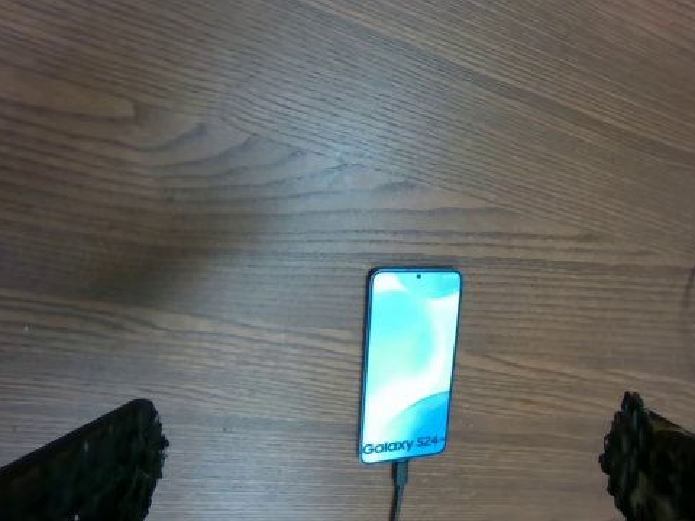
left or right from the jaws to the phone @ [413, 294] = right
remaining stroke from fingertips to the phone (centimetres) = 23.8
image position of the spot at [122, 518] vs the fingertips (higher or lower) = lower
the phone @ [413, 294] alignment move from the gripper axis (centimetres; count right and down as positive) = 1.5, 10.7
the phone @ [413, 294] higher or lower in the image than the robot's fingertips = higher
